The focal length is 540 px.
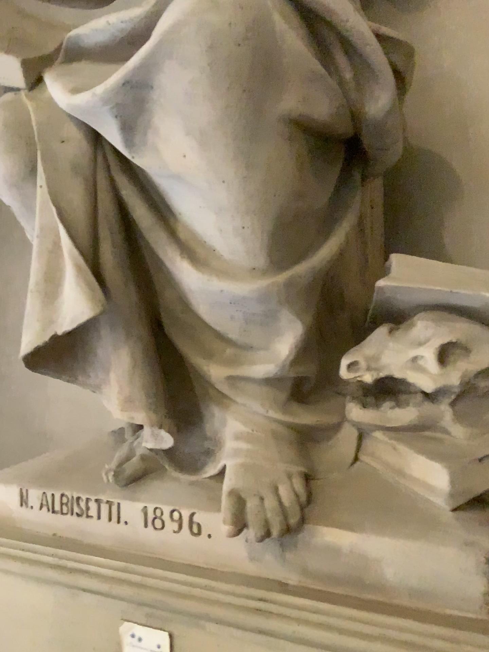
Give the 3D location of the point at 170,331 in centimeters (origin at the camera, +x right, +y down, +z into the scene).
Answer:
(-19, 2, 139)

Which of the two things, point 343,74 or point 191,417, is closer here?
point 343,74

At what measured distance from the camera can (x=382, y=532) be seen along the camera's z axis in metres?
1.10

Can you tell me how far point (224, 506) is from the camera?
118cm

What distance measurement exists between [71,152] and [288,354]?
693 mm

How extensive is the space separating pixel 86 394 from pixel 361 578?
1.74m

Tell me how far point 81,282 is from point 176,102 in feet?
1.41

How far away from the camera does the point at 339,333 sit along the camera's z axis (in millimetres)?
1503

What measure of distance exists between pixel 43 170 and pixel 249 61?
1.83 feet

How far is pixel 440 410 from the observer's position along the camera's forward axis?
1.23 metres

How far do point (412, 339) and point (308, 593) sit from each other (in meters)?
0.59

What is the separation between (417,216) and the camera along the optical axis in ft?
6.63

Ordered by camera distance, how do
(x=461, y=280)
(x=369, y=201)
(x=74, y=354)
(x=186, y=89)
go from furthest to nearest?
(x=369, y=201) > (x=74, y=354) > (x=461, y=280) > (x=186, y=89)

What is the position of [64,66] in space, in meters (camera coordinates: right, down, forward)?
(-0.46, -0.66, 1.38)

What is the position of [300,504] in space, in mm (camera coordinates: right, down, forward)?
(121, 395, 1188)

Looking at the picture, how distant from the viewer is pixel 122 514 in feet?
4.58

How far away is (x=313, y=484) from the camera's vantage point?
1.27 m

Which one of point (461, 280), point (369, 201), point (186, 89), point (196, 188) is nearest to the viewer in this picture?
point (186, 89)

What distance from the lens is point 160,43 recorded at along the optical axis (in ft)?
3.30

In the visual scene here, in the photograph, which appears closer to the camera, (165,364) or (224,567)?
(224,567)

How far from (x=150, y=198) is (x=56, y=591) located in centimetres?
101

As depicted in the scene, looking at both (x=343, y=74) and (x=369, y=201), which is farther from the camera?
(x=369, y=201)

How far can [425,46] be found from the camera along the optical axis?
2031 mm
